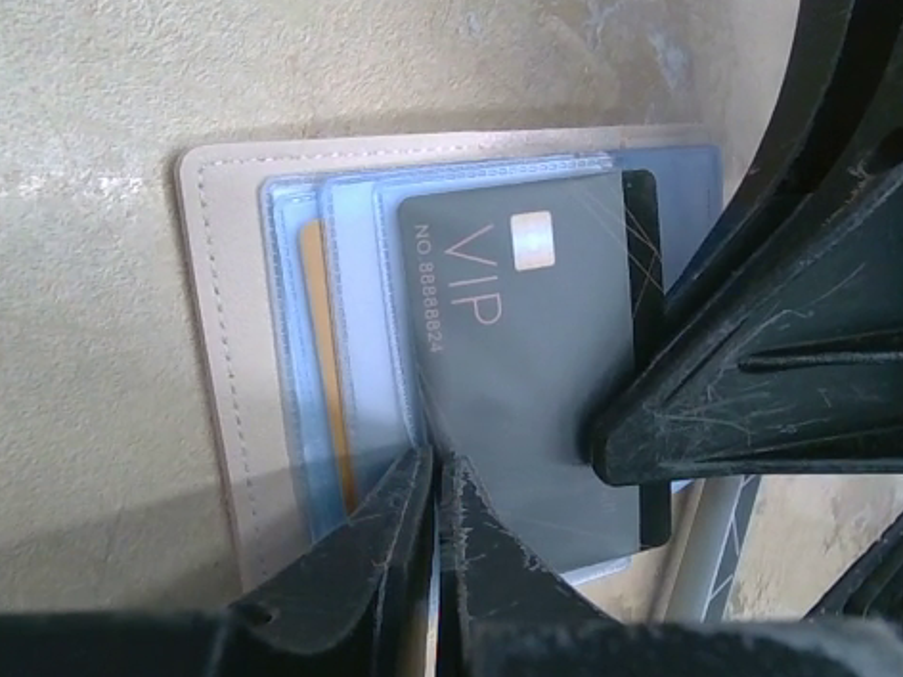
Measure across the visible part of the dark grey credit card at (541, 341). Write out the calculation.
Real size ≈ 8.4 cm
Opposite edges: (523, 183), (569, 569)
Apparent size = sqrt((569 - 523)^2 + (569 - 183)^2) = 389 px
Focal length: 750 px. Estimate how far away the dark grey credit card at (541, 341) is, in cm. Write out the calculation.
Distance = focal length * real size / apparent size = 750 * 8.4 / 389 = 16.2 cm
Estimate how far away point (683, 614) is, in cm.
23.8
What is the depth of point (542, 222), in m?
0.150
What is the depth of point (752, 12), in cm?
26.4
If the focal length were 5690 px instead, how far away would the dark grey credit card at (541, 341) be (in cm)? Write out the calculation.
Distance = focal length * real size / apparent size = 5690 * 8.4 / 389 = 122.9 cm
